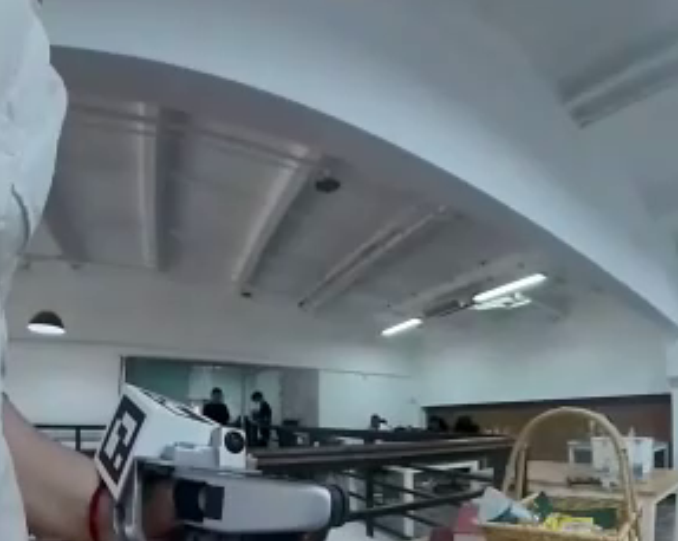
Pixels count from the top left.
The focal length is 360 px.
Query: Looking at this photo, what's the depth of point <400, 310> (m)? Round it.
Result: About 6.6 m.
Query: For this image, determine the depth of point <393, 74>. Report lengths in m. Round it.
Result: About 1.7 m.
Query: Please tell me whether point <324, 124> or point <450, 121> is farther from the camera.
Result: Point <450, 121>.
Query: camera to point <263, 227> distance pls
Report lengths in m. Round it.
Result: About 5.0 m.
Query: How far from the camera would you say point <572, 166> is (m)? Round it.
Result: About 2.3 m.
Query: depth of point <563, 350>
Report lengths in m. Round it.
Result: About 4.8 m.
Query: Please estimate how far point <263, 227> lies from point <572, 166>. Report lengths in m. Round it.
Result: About 3.7 m.
